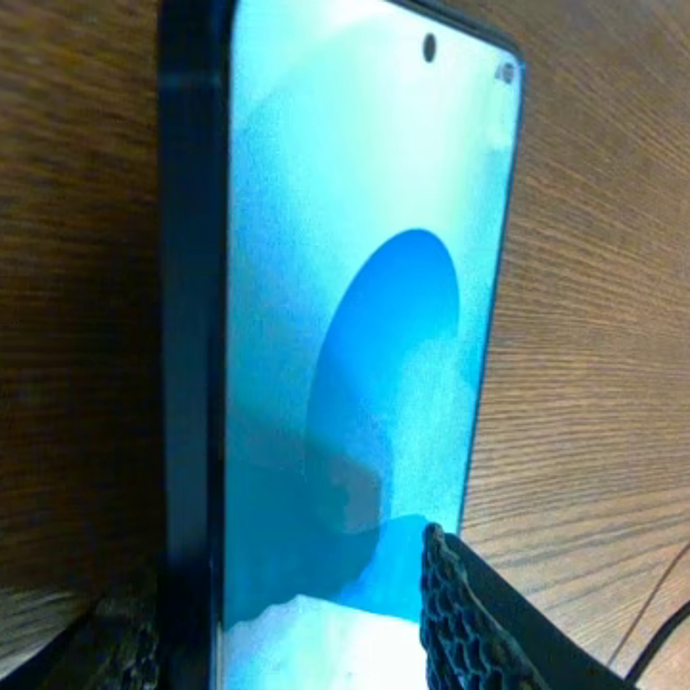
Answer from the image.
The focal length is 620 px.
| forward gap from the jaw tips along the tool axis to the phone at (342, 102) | 10 millimeters |
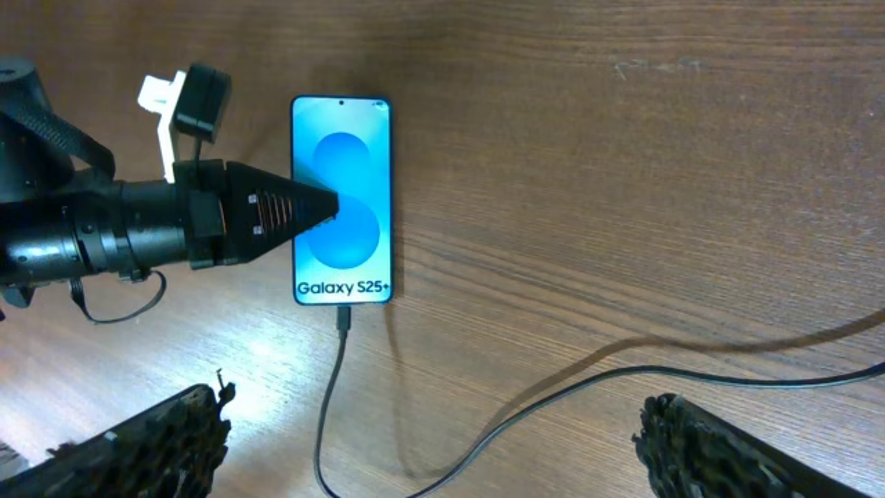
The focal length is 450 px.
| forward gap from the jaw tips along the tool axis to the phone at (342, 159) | 268 millimeters |
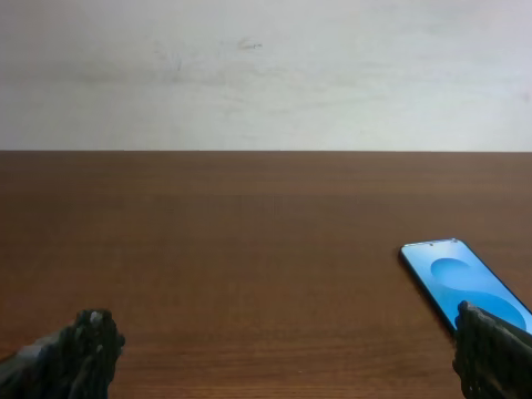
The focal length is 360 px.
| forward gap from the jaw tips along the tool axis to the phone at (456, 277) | 205 millimeters |
